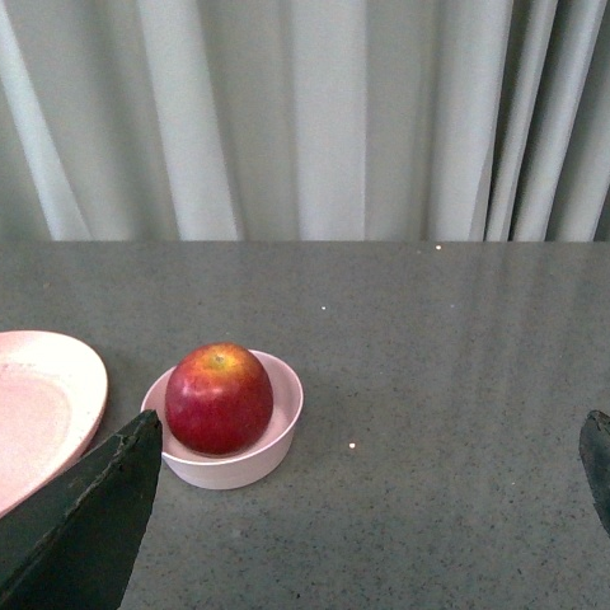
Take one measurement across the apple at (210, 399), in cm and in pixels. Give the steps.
Actual size ≈ 7.6 cm
Opposite edges: (165, 399), (272, 399)
Apparent size = 272 − 165 = 107 px
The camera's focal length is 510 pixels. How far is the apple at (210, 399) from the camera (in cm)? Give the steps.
Depth = focal length × actual size ÷ apparent size = 510 × 7.6 ÷ 107 = 36.2 cm
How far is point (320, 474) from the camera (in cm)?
37.6
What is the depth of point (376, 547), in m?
0.33
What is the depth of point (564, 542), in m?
0.33
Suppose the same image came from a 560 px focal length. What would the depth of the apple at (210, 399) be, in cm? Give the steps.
Depth = focal length × actual size ÷ apparent size = 560 × 7.6 ÷ 107 = 39.8 cm
